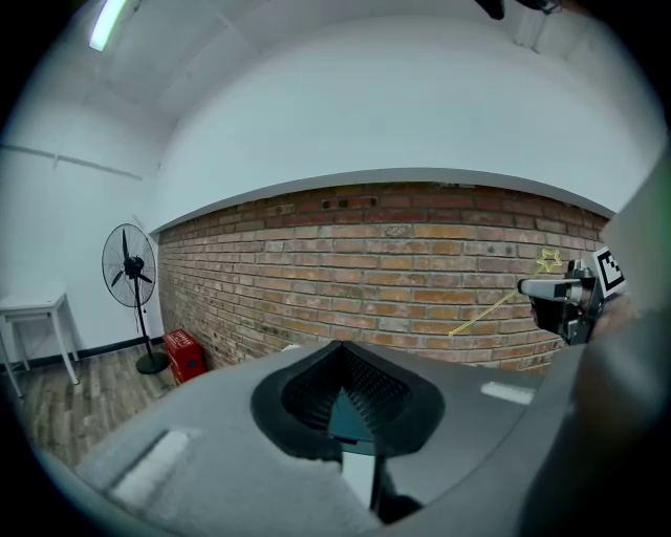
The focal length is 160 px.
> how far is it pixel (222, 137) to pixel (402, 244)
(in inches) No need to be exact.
47 inches
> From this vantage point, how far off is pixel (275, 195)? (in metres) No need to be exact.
It's 0.71 metres away.
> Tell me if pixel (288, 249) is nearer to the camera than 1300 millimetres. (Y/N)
Y.
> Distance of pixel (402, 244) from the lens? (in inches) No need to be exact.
Approximately 21 inches.
